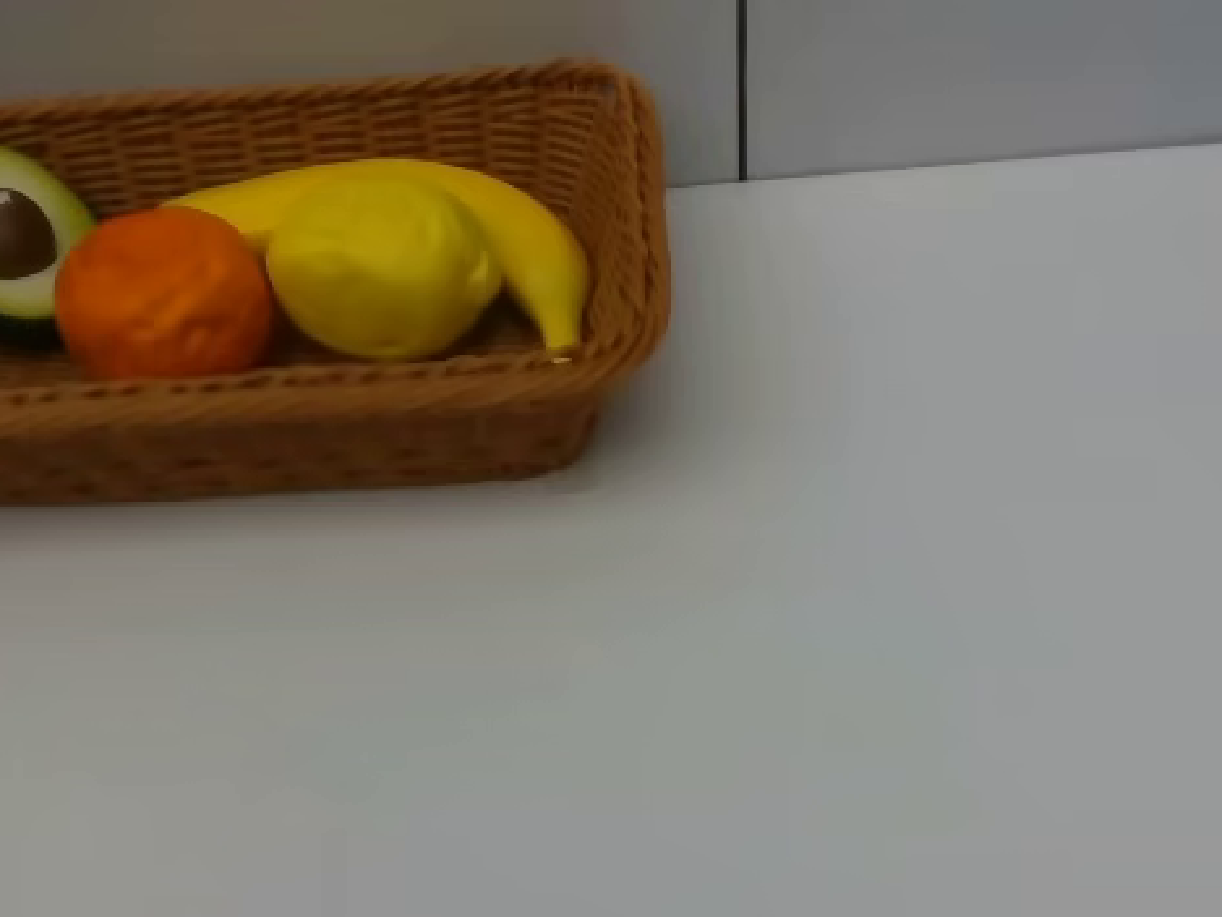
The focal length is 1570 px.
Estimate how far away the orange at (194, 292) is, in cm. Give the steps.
True size ≈ 7.3 cm
Opposite edges: (56, 292), (270, 292)
Size in the image = 270 - 56 = 214 px
Distance = focal length * true size / size in the image = 1570 * 7.3 / 214 = 53.6 cm
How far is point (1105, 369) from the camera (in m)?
0.57
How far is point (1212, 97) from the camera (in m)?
0.65
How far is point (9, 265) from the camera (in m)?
0.58
